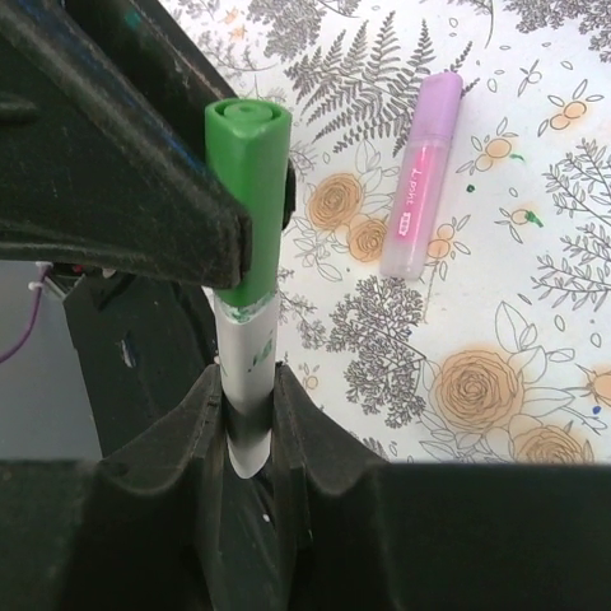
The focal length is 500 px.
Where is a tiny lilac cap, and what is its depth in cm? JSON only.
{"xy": [439, 94], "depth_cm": 27.3}
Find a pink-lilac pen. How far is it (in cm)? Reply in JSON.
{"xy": [411, 222], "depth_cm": 26.5}
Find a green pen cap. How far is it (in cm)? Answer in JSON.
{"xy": [247, 130], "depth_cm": 6.5}
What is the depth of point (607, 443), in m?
0.20
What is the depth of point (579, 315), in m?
0.22
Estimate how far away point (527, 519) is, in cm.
3.2
